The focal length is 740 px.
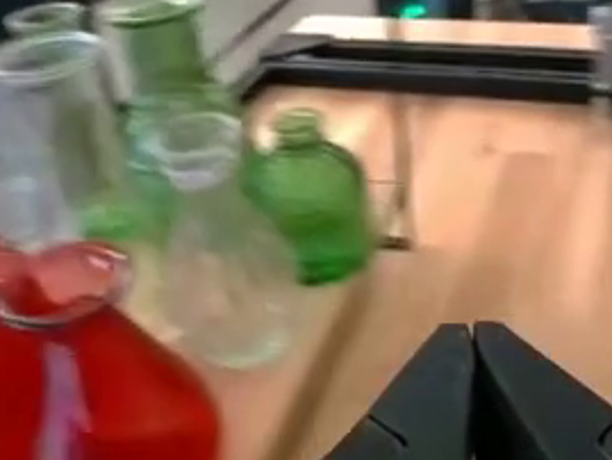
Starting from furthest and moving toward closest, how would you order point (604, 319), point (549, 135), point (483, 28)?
point (483, 28)
point (549, 135)
point (604, 319)

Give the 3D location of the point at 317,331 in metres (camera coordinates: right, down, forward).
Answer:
(0.007, 0.049, 0.362)

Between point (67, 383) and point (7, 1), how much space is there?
11.911 feet

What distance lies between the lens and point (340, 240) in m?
0.388

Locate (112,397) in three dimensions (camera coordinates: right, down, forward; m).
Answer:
(-0.064, 0.056, 0.259)

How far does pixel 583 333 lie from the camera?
39.1cm

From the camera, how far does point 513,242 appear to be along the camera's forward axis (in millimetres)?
469

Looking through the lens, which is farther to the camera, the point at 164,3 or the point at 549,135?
the point at 549,135

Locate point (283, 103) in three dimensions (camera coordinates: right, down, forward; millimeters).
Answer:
(-18, -115, 681)

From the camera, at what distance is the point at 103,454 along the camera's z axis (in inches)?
10.31

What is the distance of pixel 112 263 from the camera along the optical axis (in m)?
0.253

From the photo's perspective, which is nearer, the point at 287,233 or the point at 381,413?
the point at 381,413

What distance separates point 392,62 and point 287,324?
42.1cm

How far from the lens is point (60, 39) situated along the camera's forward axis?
32.7 cm

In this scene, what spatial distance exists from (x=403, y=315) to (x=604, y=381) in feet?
0.391

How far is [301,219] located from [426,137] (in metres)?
0.250

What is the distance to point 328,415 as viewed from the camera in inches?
14.79

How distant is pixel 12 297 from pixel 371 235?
0.672ft

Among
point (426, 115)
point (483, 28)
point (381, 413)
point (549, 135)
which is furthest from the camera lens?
point (483, 28)

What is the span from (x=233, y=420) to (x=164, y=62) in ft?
0.583

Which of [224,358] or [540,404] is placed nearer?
[540,404]

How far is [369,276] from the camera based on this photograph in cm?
46.3

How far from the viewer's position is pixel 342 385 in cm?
39.1
